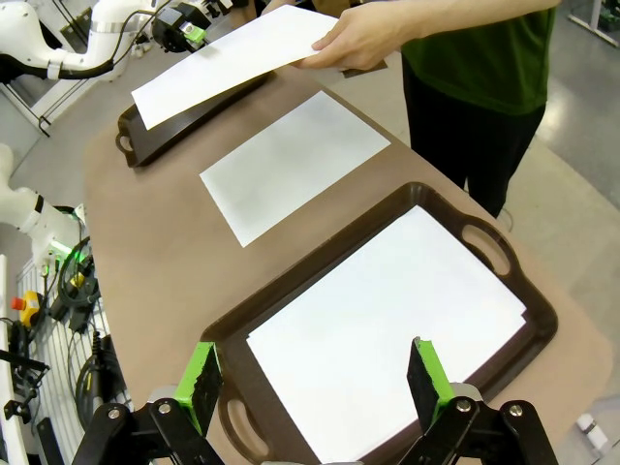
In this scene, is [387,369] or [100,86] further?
[100,86]

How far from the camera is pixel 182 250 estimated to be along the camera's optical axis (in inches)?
22.49

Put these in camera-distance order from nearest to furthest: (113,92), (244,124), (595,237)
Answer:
1. (244,124)
2. (595,237)
3. (113,92)

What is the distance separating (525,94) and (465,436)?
2.133 feet

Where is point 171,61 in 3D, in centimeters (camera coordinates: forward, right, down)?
(306.3, -143.4, -185.8)

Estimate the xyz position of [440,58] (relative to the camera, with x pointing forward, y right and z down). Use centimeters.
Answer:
(56.6, 24.2, -34.7)

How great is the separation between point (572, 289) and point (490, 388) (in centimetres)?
111.9

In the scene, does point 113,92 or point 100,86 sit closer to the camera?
point 113,92

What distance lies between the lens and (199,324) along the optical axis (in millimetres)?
496

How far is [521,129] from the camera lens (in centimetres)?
61.7

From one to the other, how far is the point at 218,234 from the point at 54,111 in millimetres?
4752

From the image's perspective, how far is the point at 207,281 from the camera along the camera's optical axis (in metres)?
0.53

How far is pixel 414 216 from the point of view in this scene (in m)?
0.47

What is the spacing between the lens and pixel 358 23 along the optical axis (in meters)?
0.35

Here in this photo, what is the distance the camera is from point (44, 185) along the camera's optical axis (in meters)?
2.77

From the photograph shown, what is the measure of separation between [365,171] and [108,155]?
695mm

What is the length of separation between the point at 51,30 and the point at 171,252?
14.932 ft

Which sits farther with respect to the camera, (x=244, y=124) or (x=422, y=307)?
(x=244, y=124)

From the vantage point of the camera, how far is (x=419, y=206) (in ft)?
1.55

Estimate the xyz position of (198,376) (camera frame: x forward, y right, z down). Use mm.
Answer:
(111, -39, 47)

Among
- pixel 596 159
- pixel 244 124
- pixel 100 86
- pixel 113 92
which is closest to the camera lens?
pixel 244 124

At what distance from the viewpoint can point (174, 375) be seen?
1.530ft

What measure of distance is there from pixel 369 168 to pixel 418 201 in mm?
108
